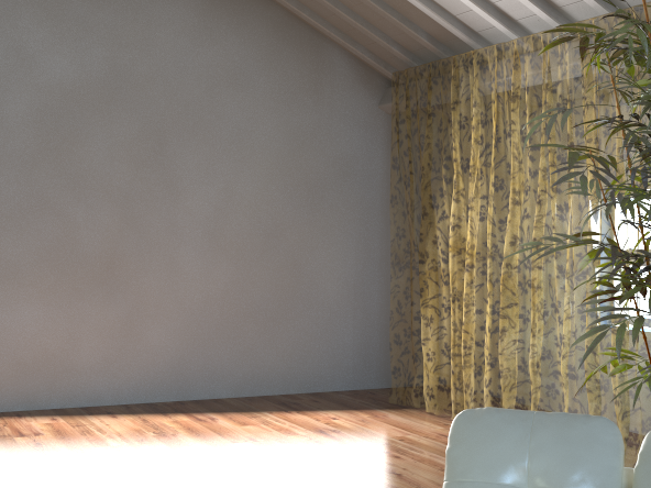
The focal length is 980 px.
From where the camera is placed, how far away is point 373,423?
6684 mm

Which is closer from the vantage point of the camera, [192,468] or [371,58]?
[192,468]

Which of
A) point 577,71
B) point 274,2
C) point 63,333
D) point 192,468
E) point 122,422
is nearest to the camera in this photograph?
point 192,468

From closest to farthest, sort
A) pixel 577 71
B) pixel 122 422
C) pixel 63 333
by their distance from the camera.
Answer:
pixel 122 422, pixel 63 333, pixel 577 71

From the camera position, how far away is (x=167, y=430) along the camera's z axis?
250 inches

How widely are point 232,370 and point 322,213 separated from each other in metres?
1.45

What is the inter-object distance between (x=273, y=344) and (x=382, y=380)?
1054mm

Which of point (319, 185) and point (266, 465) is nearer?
point (266, 465)

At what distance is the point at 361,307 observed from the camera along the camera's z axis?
813cm

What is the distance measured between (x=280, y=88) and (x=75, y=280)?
2201mm

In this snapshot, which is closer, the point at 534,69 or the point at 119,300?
the point at 119,300

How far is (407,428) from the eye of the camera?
21.5ft

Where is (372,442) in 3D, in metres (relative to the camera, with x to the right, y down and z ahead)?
(0.29, 1.22, 6.08)

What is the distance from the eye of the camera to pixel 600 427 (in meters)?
2.66

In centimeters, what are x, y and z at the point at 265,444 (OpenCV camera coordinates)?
(-36, 121, 597)

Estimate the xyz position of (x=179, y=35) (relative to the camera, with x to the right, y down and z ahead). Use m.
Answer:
(-1.11, -1.59, 7.39)

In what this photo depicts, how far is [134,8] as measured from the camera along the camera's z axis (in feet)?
23.7

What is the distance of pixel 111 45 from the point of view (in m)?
7.16

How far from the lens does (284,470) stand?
5.32m

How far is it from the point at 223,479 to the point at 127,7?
3765 millimetres

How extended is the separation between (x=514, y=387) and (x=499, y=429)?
67.2ft

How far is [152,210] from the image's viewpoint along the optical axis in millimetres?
7323

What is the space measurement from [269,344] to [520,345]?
8720mm
